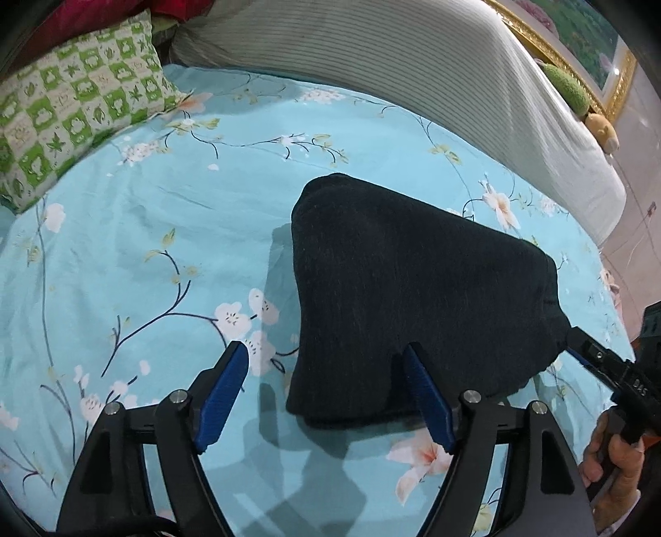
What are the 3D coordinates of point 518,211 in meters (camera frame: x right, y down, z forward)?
(0.385, -0.136, 0.391)

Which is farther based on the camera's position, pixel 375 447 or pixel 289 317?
pixel 289 317

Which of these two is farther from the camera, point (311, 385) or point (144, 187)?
point (144, 187)

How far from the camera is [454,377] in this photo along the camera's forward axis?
0.401 feet

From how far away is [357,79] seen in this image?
0.375 metres

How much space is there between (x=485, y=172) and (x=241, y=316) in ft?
1.616

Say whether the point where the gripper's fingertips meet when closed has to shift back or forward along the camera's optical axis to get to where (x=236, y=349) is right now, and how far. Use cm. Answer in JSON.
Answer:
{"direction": "back", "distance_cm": 2.5}

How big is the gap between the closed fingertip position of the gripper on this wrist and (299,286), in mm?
34

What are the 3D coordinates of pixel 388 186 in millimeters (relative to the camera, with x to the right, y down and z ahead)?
(77, -112, 289)

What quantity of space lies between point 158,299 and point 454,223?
217 millimetres

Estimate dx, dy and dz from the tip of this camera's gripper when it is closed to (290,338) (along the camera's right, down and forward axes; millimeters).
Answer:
(-22, 4, 32)

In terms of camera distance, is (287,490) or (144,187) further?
(144,187)

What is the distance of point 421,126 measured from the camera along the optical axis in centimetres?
37.9

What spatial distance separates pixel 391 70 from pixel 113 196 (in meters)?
0.483

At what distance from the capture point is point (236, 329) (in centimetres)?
15.5

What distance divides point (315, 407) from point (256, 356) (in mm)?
63

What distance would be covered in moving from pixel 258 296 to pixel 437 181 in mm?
308

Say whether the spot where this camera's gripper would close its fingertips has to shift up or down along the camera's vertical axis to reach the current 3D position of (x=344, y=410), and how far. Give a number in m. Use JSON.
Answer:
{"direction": "down", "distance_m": 0.020}

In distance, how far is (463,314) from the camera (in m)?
0.145

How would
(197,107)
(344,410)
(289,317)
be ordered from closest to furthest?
(344,410)
(289,317)
(197,107)

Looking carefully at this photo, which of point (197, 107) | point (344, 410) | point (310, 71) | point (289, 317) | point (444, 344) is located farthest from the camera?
point (310, 71)

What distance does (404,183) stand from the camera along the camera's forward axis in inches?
11.89

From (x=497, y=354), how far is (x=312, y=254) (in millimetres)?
136

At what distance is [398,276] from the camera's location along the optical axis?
14.1 cm

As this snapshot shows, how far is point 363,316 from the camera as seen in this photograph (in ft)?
0.389

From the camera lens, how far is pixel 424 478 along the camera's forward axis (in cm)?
12.4

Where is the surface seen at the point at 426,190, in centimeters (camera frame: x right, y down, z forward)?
(13.5, -12.0, 31.0)
